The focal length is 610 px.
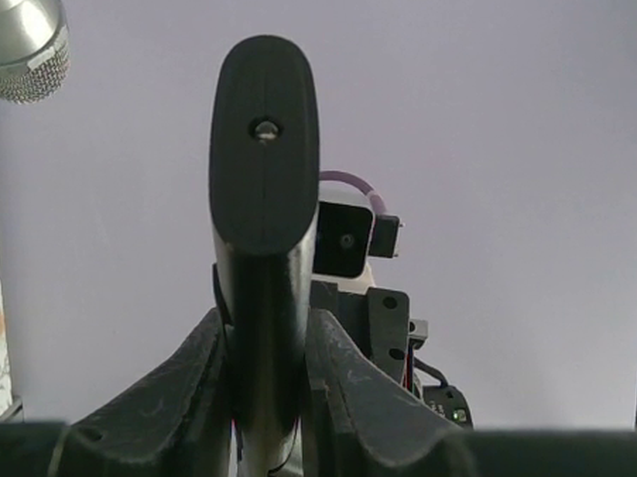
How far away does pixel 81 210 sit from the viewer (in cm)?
84.3

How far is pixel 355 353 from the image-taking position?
0.106 meters

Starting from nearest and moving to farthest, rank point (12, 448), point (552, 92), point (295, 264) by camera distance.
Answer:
point (12, 448)
point (295, 264)
point (552, 92)

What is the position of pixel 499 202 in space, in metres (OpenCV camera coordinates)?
(0.264, -0.053, 0.911)

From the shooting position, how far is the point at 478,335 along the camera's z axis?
92.9cm

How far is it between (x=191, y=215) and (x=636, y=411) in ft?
2.458

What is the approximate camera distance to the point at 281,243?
0.075 meters

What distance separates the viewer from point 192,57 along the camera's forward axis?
2.763ft

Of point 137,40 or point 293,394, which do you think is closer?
point 293,394

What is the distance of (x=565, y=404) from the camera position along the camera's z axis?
957 millimetres

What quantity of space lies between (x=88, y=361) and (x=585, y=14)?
87.7cm

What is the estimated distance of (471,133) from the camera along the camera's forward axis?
2.937ft

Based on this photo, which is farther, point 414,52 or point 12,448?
point 414,52

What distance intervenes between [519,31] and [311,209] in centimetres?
90.7

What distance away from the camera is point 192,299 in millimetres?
875

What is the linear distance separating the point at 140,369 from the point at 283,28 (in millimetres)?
532

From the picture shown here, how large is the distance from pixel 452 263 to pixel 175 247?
16.01 inches

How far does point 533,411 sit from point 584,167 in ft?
1.243

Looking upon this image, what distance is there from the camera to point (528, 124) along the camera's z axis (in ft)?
2.961

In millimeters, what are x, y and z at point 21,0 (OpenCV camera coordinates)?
(-113, -91, 224)

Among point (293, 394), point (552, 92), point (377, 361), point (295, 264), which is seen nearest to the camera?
point (295, 264)

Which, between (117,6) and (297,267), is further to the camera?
(117,6)

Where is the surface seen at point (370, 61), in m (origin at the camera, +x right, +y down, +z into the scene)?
(0.072, -0.252, 0.870)
